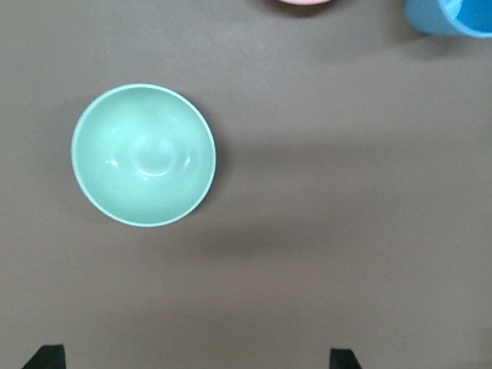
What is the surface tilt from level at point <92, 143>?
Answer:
52 deg
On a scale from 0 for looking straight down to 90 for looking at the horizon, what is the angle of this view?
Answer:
12 deg
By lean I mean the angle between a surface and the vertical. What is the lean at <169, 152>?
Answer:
84 deg
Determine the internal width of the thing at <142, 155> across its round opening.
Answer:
12.5 centimeters
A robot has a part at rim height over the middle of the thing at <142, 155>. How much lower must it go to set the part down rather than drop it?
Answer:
4.3 centimeters
